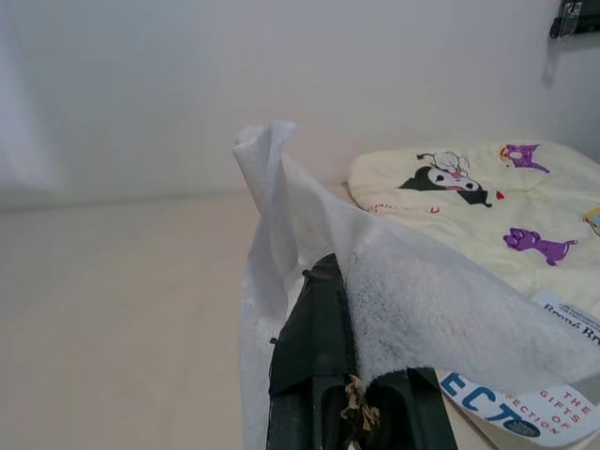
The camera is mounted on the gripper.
Judging by depth only, is the thin white tissue @ x=309, y=245 nearer to the viewer than point x=545, y=191? (Y/N) Y
the depth at point x=348, y=175 (inches)? about 40.8 inches
Determine whether point x=596, y=97 is positioned at a distance of less than 30 inches from the camera. (Y/N) N
Roughly how far is the thin white tissue @ x=309, y=245 from point x=424, y=172 in the actual scene (inches)? about 35.8 inches
How far away does point x=536, y=99 sit from the point where this was shot (inches)? about 40.9 inches
